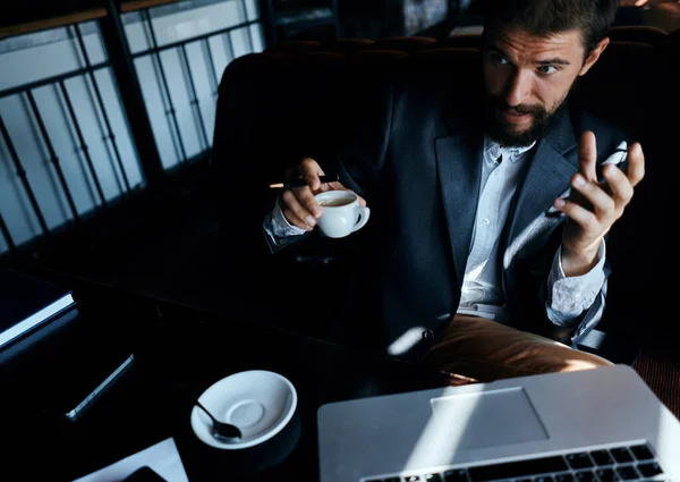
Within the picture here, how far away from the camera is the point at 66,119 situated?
293 centimetres

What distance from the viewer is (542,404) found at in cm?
75

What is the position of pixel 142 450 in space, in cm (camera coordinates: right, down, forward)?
(-29, 31, 74)

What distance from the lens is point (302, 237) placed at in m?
1.29

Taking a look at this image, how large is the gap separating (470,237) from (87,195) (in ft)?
8.77

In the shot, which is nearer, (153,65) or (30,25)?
(30,25)

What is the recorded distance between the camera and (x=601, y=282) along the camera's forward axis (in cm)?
117

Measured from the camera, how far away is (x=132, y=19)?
3.21 m

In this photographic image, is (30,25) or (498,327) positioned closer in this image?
(498,327)

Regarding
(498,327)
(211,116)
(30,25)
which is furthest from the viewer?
(211,116)

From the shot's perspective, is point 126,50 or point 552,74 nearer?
point 552,74

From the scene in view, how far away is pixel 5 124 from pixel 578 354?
285 centimetres

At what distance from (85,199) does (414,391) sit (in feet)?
9.61

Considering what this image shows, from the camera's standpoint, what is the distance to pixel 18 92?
8.36ft

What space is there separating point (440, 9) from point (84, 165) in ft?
18.7

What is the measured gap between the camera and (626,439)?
681 millimetres

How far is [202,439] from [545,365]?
757mm

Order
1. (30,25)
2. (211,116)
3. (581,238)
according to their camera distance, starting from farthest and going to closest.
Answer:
1. (211,116)
2. (30,25)
3. (581,238)

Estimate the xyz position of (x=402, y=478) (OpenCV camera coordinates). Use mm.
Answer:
(83, 311, 667)

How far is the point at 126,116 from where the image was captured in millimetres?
3254

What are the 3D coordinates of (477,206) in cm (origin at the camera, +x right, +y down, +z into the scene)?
(35, -9, 129)

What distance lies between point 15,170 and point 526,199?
268 centimetres

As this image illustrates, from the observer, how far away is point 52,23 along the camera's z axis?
2.45 m
